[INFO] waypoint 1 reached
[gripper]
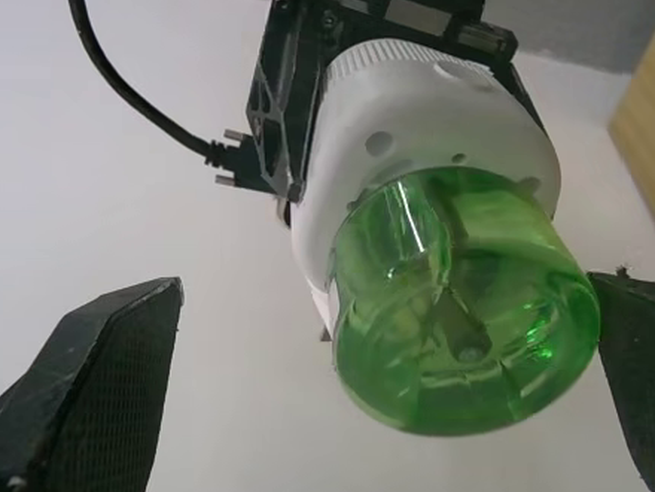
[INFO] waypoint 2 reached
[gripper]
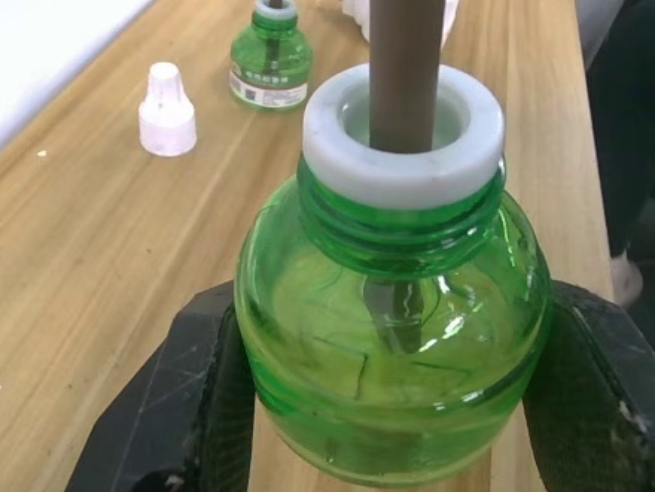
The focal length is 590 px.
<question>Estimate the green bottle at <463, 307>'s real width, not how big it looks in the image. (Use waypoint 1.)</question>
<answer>I'd say 4.2 cm.</answer>
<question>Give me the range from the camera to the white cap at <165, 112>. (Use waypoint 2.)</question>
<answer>That's 25.3 cm.</answer>
